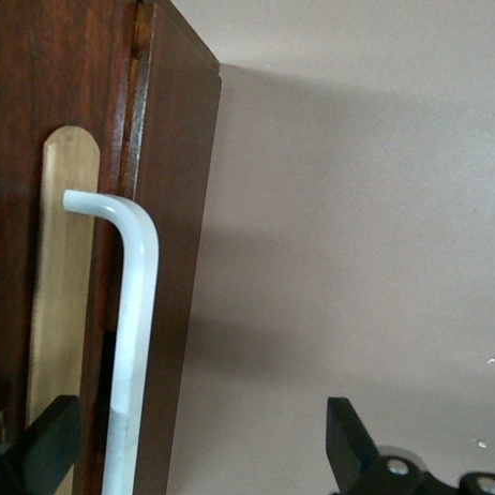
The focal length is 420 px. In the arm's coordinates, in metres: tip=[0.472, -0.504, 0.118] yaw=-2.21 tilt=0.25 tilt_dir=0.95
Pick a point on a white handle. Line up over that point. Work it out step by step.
White handle: pixel (123, 213)
Going straight down, the gripper lands at: (261, 335)
Offset right in the picture ≈ -0.016 m
Offset up in the picture ≈ 0.080 m
Picture right, in the arm's axes = (cos(yaw), sin(yaw)) = (cos(-2.21), sin(-2.21)) = (-0.597, -0.803)
Picture up, in the arm's axes = (-sin(yaw), cos(yaw)) = (0.803, -0.597)
Move = offset right × picture right + offset up × picture up = -0.016 × (-0.597, -0.803) + 0.080 × (0.803, -0.597) = (0.074, -0.035) m
Target = tip + move = (0.472, -0.504) + (0.074, -0.035) = (0.546, -0.539) m
Distance to move = √(0.074² + (-0.035)²) = 0.082 m
Lined up to begin with (within 0.02 m)? 0.082 ≥ 0.02, so no
